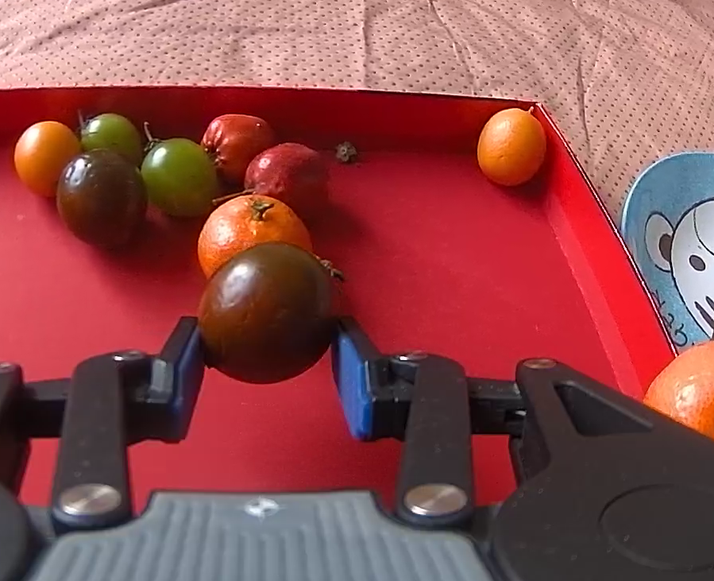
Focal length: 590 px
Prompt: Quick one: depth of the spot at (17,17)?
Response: It's 30.0 centimeters away.

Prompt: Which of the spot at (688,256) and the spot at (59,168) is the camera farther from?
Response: My answer is the spot at (688,256).

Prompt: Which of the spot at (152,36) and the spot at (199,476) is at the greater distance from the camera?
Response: Farther: the spot at (152,36)

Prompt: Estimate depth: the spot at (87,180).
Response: Estimated at 19.7 centimeters.

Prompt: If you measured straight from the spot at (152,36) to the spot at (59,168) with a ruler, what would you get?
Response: Straight line: 13.6 centimeters.

